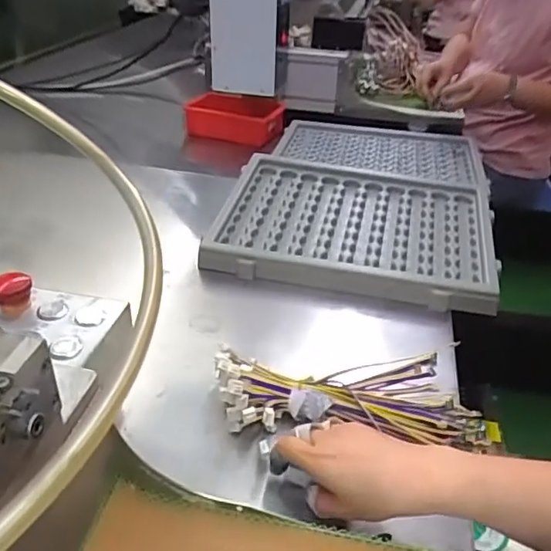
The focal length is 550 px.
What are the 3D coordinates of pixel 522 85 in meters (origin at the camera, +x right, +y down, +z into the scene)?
(0.560, -0.430, 1.237)

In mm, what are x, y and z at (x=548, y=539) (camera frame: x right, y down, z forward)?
(181, 175, 362)

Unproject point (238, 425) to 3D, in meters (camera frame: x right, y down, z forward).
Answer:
(-0.035, 0.142, 0.516)

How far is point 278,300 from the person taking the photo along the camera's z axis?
71.7cm

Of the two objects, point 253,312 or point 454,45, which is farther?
point 454,45

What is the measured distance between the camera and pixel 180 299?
70.1 centimetres

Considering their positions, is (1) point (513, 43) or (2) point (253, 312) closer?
(2) point (253, 312)

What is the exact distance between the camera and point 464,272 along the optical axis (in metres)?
0.742

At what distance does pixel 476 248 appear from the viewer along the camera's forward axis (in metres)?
0.791

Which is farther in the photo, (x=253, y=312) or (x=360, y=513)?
(x=253, y=312)

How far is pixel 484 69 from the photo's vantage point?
1.267 metres

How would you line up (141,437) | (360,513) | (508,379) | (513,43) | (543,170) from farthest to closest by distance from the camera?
1. (543,170)
2. (513,43)
3. (508,379)
4. (141,437)
5. (360,513)

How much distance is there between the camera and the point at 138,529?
369mm

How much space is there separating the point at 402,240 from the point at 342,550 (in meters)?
0.509

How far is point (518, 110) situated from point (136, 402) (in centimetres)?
113.1

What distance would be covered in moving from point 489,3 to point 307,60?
0.432 metres

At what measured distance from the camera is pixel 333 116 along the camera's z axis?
130.2cm

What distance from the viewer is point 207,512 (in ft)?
1.279

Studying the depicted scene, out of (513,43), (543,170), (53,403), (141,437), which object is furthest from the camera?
(543,170)

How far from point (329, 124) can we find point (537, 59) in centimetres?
46.7

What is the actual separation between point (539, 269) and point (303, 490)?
103.7 centimetres

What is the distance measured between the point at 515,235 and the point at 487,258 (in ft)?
2.196

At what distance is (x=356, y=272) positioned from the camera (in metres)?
0.717
